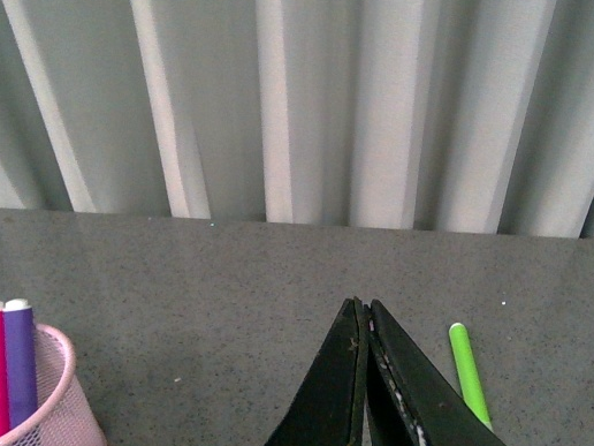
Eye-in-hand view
> How far back from the lens is the spot at pixel [207, 30], in metres?
0.478 meters.
> Which of the spot at pixel [446, 287] and the spot at pixel [84, 164] is at the front, depth-wise?
The spot at pixel [446, 287].
> Camera distance of the spot at pixel [476, 297], in metres?
0.459 meters.
> Please report the distance between the lens and the spot at pixel [472, 364]. I need it in metres.
0.374 meters.
> What distance separates the spot at pixel [204, 398] from the camera, in metres?
0.368 meters.
